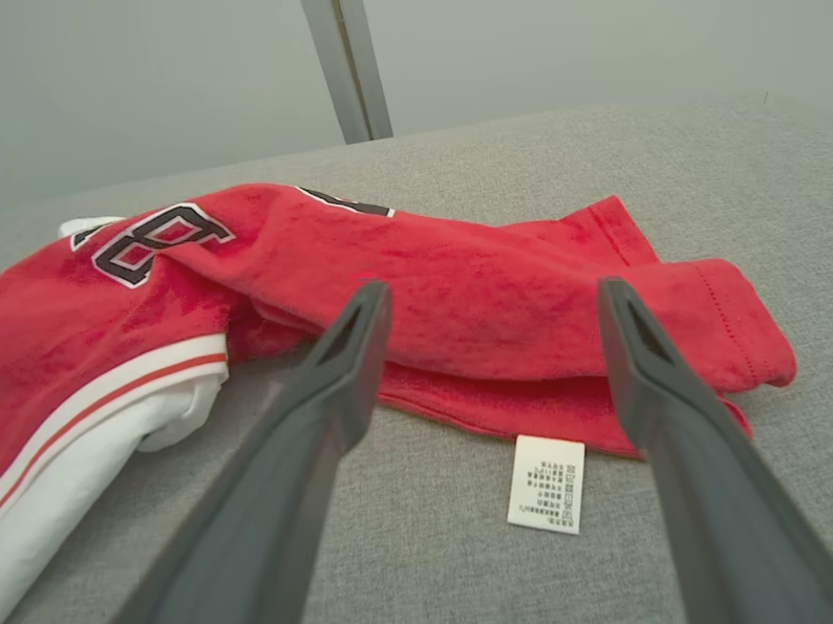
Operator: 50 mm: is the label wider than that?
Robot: no
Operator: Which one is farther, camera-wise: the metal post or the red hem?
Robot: the metal post
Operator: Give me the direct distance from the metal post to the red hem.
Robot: approximately 631 mm
